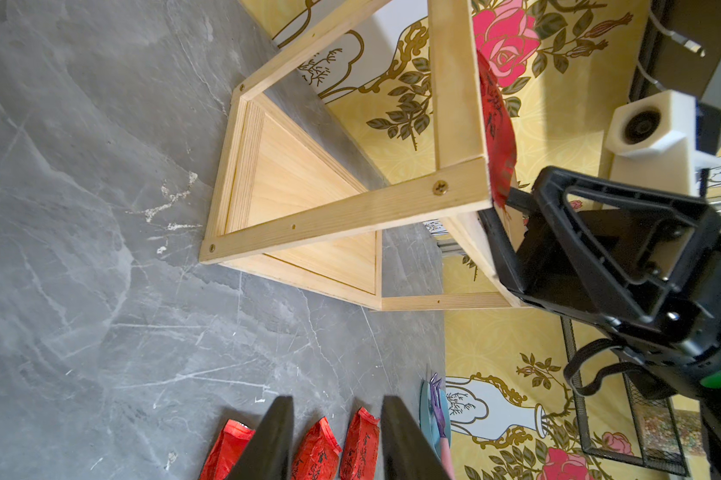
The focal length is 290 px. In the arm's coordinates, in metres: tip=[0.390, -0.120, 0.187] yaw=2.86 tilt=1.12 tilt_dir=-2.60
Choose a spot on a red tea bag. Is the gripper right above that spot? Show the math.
Red tea bag: at (235, 436)
Going straight down, the gripper lands at: (119, 368)
Error right in the picture ≈ 0.091 m
Error up in the picture ≈ -0.060 m
Picture right, in the arm's axes = (cos(yaw), sin(yaw)) = (cos(2.86), sin(2.86)) = (-0.961, 0.278)
Picture up, in the arm's axes = (-sin(yaw), cos(yaw)) = (-0.278, -0.961)
Move = error right × picture right + error up × picture up = 0.091 × (-0.961, 0.278) + (-0.060) × (-0.278, -0.961) = (-0.071, 0.083) m
New position = tip + move = (0.390, -0.120) + (-0.071, 0.083) = (0.319, -0.037) m
Length of the move = √((-0.071)² + 0.083²) = 0.109 m
Lined up (within 0.02 m)? 0.109 ≥ 0.02, so no
